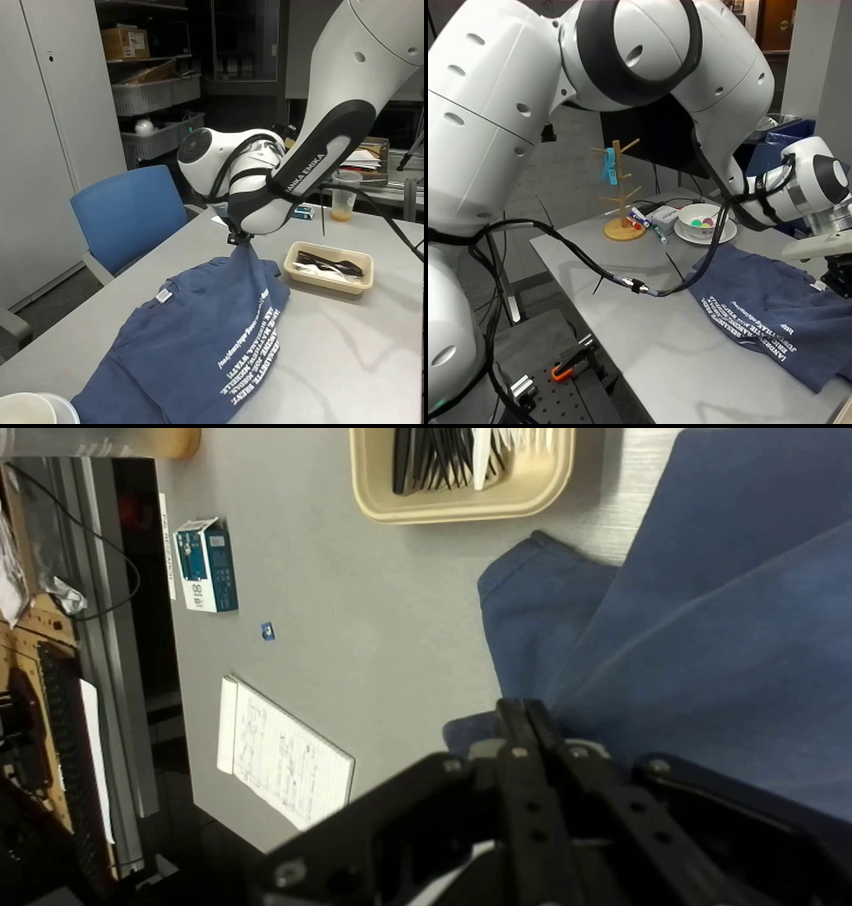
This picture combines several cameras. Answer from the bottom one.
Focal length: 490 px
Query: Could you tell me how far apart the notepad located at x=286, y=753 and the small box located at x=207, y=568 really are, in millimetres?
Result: 211 mm
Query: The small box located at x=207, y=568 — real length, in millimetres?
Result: 97 mm
